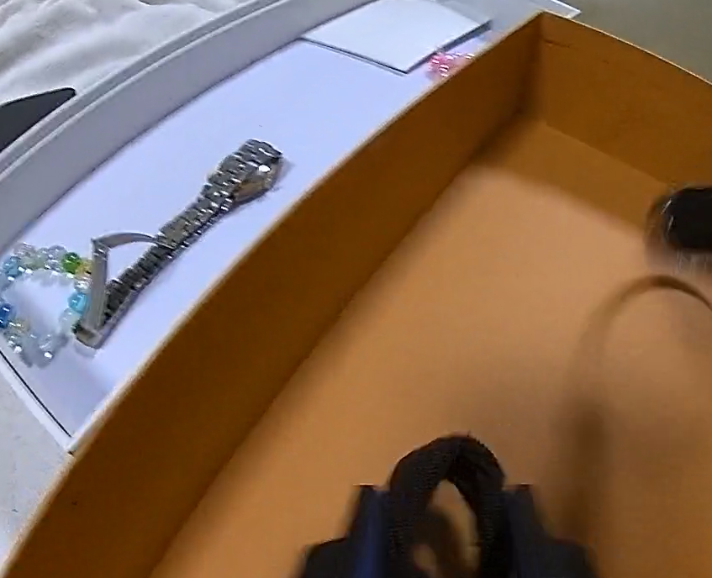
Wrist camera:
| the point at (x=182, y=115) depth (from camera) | 24.1 centimetres. |
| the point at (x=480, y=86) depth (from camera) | 18.2 centimetres. |
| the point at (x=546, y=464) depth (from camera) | 13.8 centimetres. |
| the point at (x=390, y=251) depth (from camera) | 18.6 centimetres. |
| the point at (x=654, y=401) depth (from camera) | 14.7 centimetres. |
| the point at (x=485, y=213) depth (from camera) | 19.8 centimetres. |
